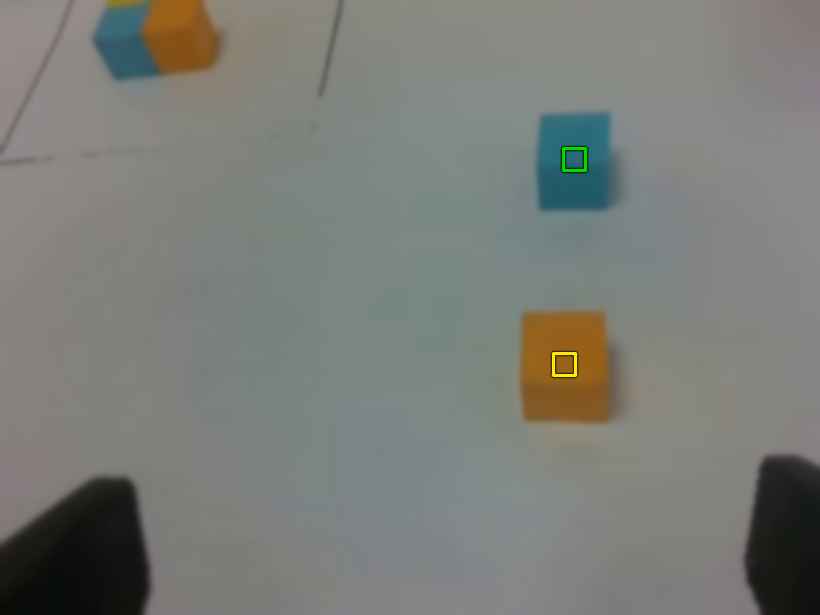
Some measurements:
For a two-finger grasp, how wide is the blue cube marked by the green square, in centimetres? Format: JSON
{"answer_cm": 4.1}
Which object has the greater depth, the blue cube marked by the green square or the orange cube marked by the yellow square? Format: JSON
{"answer": "blue cube"}
